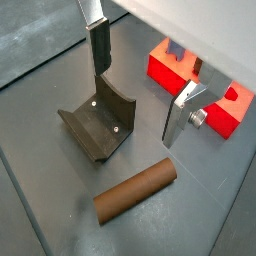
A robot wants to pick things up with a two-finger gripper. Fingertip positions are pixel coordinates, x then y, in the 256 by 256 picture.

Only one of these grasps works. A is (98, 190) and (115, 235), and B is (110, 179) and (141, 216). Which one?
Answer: B

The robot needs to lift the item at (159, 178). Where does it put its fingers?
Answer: [[129, 172], [143, 209]]

